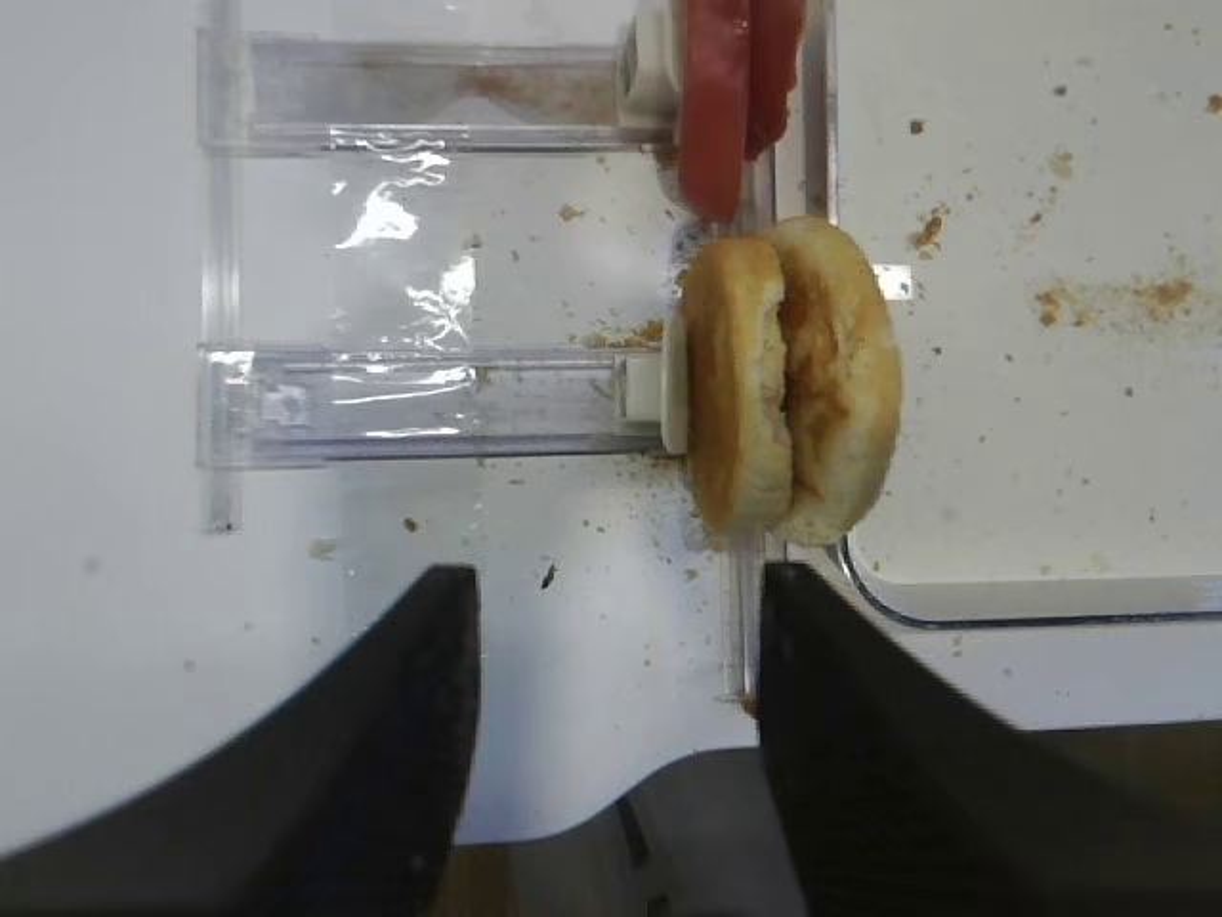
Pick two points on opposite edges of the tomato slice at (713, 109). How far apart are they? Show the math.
Actual size ≈ 1.8 cm
Endpoints: (682, 108), (747, 111)
Apparent size = √((747 - 682)² + (111 - 108)²) = 65 px
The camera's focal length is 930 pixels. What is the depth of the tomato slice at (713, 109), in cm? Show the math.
Distance from the camera = focal length × actual size / apparent size = 930 × 1.8 / 65 = 25.8 cm
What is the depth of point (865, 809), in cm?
7.8
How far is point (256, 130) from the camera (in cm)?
30.6
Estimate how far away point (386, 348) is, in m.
0.305
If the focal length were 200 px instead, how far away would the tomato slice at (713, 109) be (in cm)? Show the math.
Distance from the camera = focal length × actual size / apparent size = 200 × 1.8 / 65 = 5.5 cm
